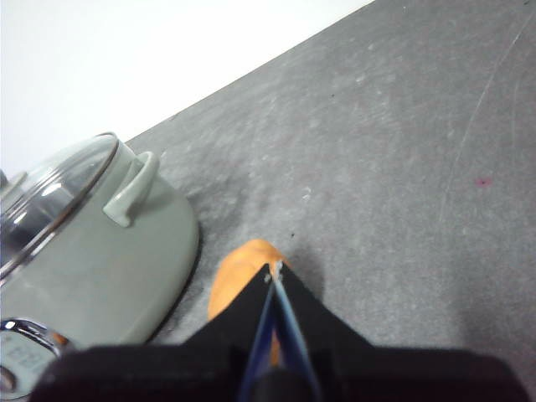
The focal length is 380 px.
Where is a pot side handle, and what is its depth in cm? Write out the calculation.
Position in the image: (118, 207)
Edge pixels: (113, 220), (155, 156)
Size in the image = sqrt((155 - 113)^2 + (220 - 156)^2) = 77 px
True size ≈ 6.4 cm
Depth = focal length * true size / size in the image = 380 * 6.4 / 77 = 31.6 cm
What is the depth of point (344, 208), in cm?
33.3
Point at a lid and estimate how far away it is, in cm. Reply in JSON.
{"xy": [38, 198], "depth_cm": 38.8}
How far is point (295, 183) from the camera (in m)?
0.405
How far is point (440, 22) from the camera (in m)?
0.476
